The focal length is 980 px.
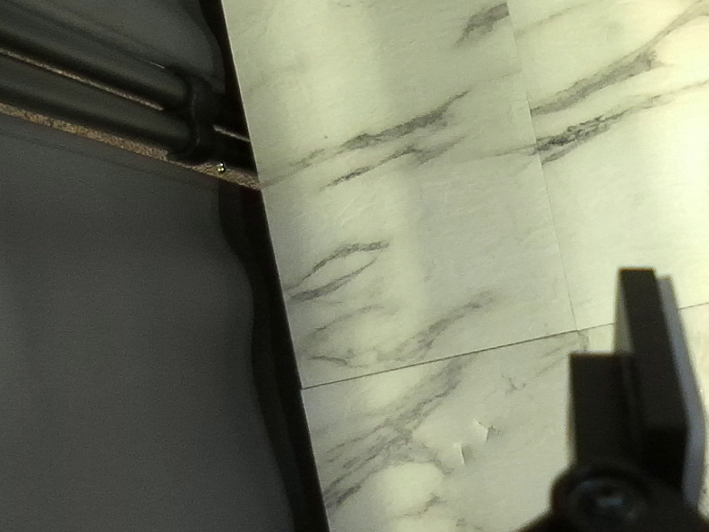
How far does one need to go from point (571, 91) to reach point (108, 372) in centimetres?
26.4

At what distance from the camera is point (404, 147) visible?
21.08 inches

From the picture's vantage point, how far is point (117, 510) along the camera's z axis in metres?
0.425

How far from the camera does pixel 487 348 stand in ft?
1.687

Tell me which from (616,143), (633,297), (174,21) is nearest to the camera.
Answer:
(633,297)

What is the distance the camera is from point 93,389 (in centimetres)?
43.3

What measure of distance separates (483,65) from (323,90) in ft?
0.294

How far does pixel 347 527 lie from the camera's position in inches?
21.02

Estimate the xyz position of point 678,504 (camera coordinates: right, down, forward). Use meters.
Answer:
(0.033, 0.024, 0.095)

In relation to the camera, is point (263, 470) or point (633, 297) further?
point (263, 470)

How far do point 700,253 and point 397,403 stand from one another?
0.179 meters

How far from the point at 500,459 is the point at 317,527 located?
0.109m

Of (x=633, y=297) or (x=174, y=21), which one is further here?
(x=174, y=21)

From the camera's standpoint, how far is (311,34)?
0.556 metres

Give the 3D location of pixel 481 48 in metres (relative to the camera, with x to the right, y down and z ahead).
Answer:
(0.068, -0.116, 0.524)

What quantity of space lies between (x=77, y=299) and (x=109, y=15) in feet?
0.447

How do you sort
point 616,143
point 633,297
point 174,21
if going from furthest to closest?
point 174,21 > point 616,143 > point 633,297

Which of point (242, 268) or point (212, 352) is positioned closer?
point (212, 352)

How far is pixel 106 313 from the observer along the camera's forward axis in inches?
17.87

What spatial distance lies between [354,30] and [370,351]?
174 millimetres

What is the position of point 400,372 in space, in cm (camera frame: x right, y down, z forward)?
(2.5, 5.7, 52.9)

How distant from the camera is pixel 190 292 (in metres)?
0.523

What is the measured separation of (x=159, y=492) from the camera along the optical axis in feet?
1.495
